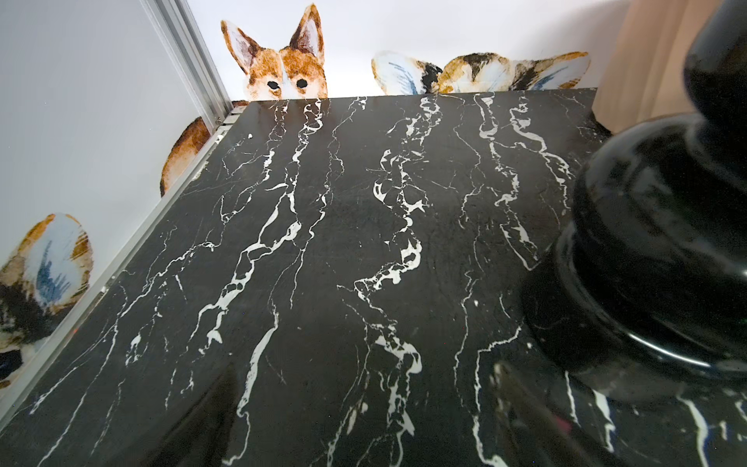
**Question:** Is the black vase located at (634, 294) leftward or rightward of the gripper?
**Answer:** right

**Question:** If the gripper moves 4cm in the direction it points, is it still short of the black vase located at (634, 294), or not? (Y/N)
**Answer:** N.

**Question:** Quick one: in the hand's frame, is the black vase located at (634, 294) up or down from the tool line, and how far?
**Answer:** Up 2.1cm.

